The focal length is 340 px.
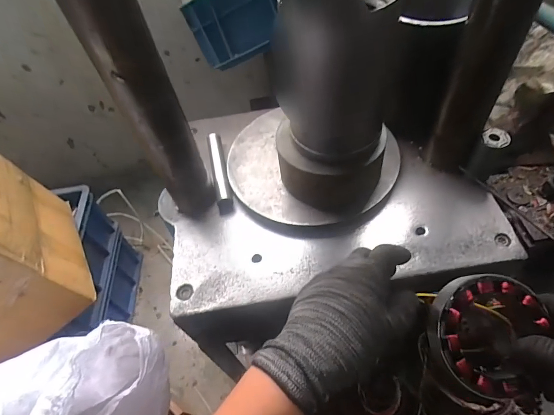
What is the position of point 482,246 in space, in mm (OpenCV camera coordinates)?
(269, 51, 437)

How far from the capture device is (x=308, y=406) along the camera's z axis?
232 millimetres

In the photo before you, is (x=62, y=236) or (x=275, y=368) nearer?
(x=275, y=368)

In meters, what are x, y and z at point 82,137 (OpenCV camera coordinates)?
(-0.602, -0.217, 1.111)

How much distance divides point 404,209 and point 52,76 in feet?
3.179

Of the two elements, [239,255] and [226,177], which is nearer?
[239,255]

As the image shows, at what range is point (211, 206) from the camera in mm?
525

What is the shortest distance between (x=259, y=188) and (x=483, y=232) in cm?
31.4

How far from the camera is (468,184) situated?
49.2 centimetres

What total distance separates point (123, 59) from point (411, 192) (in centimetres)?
39.6

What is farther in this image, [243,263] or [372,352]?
[243,263]

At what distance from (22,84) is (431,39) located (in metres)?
1.015

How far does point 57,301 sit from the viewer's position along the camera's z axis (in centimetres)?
56.6

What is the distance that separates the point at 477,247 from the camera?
0.436 metres

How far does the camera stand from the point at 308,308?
0.282 meters

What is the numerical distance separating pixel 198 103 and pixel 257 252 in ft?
2.351

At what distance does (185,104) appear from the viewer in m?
1.040

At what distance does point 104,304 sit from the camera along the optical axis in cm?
80.3

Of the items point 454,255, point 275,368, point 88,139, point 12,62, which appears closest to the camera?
point 275,368

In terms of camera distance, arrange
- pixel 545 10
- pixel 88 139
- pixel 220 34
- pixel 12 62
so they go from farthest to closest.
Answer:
pixel 88 139 → pixel 12 62 → pixel 220 34 → pixel 545 10

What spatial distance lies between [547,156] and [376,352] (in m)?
0.609

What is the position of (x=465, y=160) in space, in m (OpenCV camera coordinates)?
(0.269, -0.066, 0.483)

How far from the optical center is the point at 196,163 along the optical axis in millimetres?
489
